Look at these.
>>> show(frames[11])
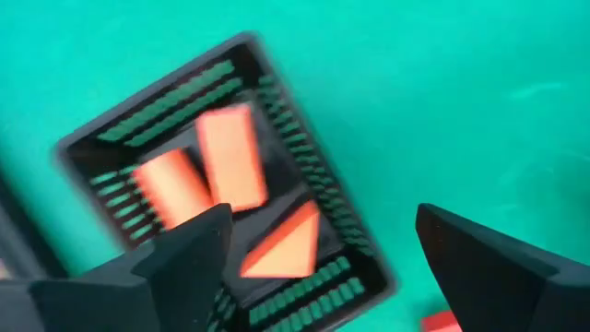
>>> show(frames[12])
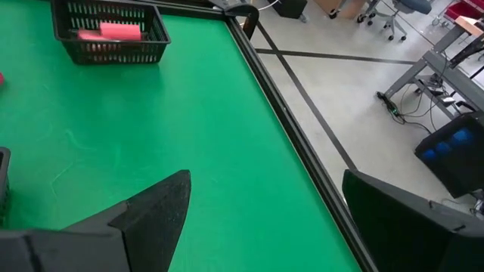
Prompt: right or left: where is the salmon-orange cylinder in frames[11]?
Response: left

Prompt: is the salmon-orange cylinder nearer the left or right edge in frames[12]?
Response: left

